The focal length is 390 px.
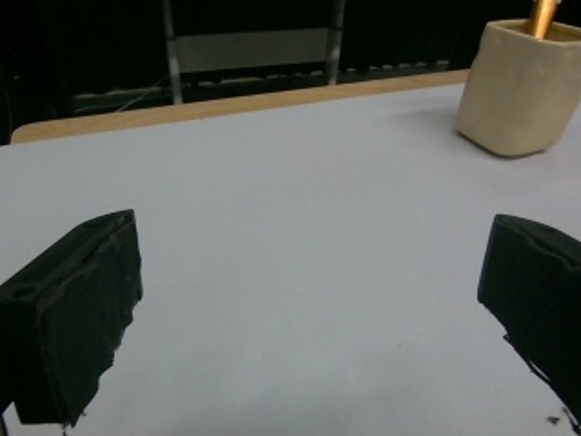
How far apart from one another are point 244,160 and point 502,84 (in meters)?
0.25

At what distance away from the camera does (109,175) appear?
0.32 m

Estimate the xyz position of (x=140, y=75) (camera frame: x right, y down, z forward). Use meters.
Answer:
(-0.794, -0.755, 2.040)

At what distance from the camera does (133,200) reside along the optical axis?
0.984 feet

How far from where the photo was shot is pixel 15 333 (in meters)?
0.06

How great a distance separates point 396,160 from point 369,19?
7.461 ft

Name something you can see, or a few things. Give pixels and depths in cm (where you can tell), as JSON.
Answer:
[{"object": "golden handle", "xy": [543, 17]}, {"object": "cup", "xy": [531, 86], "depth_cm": 35.1}]

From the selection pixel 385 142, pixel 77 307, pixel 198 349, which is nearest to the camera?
pixel 77 307

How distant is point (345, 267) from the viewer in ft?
0.86

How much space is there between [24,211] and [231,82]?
80.47 inches

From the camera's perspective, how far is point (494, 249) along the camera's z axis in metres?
0.09

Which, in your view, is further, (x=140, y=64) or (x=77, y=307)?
(x=140, y=64)

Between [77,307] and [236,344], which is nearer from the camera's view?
[77,307]

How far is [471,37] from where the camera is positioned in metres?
1.58

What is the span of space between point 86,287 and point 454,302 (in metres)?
0.23

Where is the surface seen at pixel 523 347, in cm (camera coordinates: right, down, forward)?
(4.9, 2.7, 8.4)

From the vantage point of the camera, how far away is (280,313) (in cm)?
22.8

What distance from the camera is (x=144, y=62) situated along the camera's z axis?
200.7 centimetres
